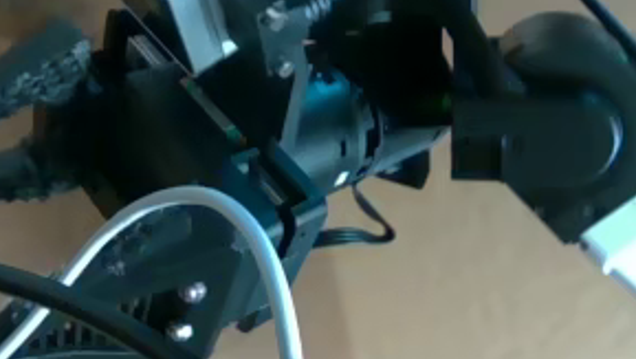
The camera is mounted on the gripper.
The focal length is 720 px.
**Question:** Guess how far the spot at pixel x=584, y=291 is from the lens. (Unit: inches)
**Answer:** Roughly 36 inches.

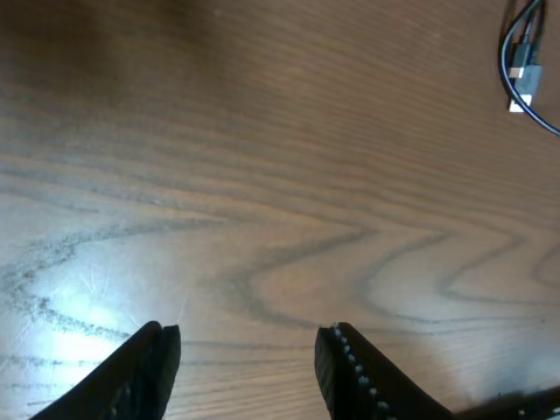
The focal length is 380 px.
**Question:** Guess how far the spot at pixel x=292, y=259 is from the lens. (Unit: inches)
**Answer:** Roughly 9 inches.

